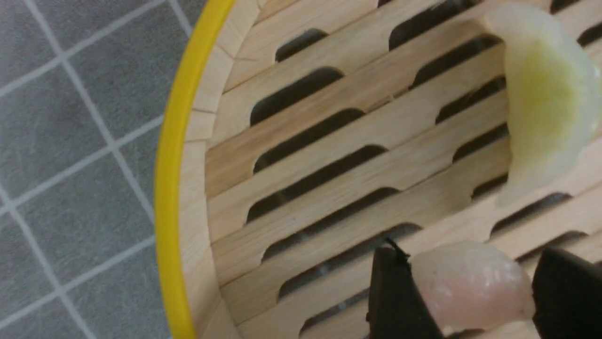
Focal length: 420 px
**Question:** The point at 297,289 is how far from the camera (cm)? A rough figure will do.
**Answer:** roughly 15 centimeters

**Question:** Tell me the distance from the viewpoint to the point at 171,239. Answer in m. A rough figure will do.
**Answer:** roughly 0.11 meters

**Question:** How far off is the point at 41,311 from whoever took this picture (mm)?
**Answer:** roughly 178 millimeters

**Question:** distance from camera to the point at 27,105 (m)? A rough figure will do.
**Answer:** roughly 0.17 meters

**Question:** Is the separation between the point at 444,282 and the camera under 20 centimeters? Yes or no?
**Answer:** yes

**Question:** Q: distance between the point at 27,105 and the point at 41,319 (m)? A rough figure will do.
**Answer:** roughly 0.09 meters

